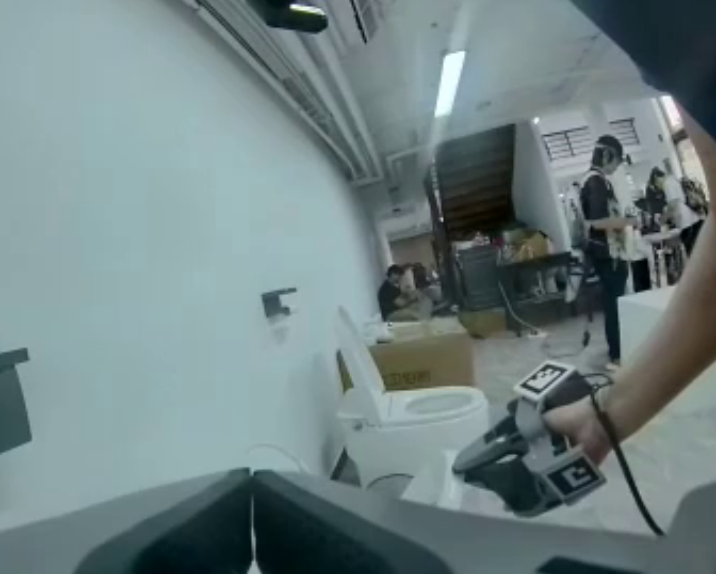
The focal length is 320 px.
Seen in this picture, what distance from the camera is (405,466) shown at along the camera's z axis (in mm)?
1430

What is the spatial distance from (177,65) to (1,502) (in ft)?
5.198

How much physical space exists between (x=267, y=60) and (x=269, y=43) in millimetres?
186

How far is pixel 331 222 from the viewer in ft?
9.895

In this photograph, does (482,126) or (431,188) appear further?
(431,188)

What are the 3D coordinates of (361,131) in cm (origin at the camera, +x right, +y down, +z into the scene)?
(10.5, -176.0, 358.5)

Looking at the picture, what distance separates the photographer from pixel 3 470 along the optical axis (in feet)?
0.797

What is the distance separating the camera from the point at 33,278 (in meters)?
0.382

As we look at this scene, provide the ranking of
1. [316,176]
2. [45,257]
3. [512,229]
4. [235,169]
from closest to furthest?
1. [45,257]
2. [235,169]
3. [316,176]
4. [512,229]

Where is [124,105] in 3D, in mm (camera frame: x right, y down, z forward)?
(-652, -576, 726)

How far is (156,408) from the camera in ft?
2.015

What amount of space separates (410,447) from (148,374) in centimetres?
120.8

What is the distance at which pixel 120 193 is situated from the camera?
652 millimetres

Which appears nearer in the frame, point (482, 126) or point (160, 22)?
point (160, 22)

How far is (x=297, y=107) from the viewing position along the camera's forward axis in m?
2.573

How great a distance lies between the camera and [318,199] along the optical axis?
9.193 feet

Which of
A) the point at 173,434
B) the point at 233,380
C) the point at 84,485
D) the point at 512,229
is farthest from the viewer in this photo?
the point at 512,229

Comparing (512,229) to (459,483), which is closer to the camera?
(459,483)

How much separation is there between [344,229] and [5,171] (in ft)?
10.708

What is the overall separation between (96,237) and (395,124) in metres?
4.381

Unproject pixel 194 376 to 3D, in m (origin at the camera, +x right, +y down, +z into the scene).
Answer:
(-0.438, 0.250, 0.780)

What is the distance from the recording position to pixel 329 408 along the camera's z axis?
1.832 metres

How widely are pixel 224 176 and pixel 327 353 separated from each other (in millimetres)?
1235
